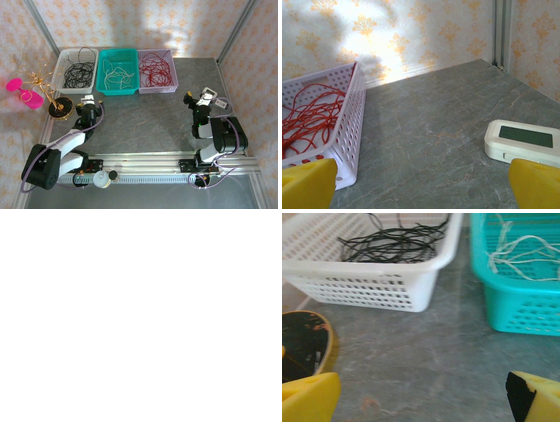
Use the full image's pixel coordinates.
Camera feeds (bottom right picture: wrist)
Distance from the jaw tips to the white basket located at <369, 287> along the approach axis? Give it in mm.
132

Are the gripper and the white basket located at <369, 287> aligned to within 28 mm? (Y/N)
N

